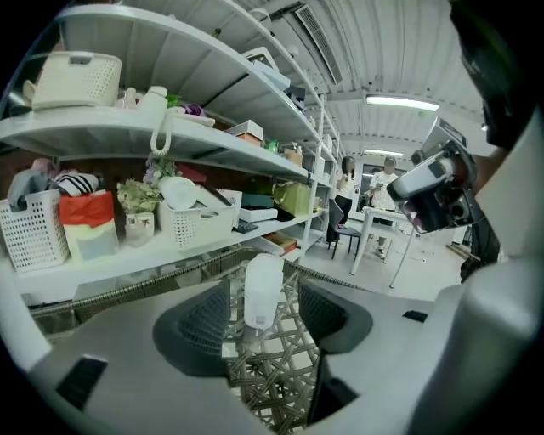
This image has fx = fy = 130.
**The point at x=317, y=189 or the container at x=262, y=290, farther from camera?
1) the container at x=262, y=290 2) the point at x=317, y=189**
2)

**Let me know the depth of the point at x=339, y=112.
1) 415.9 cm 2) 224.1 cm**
2)

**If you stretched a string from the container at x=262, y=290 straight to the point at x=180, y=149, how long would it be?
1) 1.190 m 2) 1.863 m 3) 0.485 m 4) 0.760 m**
4)

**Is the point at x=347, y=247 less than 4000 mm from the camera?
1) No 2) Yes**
2)

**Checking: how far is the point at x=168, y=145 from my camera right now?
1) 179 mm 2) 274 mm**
2)

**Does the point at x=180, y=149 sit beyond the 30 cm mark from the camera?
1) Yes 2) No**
1)

